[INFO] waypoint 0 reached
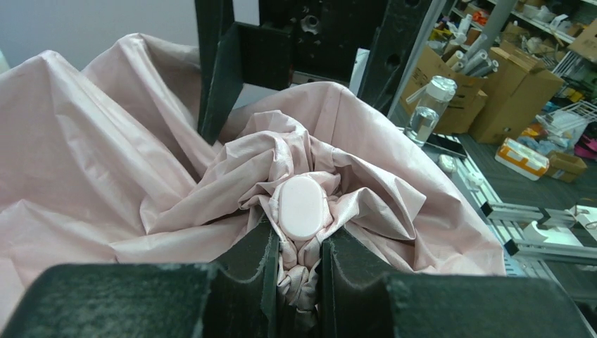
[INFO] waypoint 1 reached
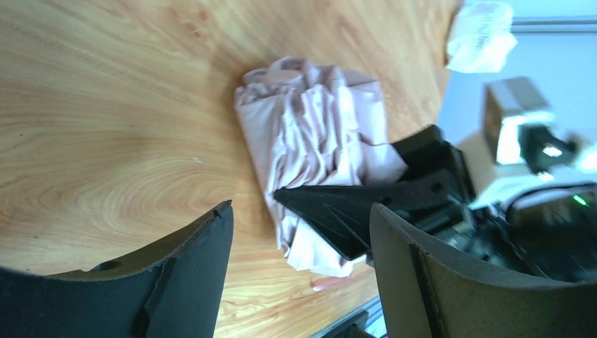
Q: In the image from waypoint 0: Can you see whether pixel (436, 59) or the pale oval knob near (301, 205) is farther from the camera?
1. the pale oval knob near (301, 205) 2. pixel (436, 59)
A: 2
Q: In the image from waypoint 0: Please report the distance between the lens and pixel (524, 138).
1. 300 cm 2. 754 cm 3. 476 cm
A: 1
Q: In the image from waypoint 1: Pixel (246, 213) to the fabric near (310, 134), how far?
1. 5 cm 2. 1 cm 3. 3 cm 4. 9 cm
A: 4
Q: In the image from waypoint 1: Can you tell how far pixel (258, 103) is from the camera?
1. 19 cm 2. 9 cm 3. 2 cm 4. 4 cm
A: 1
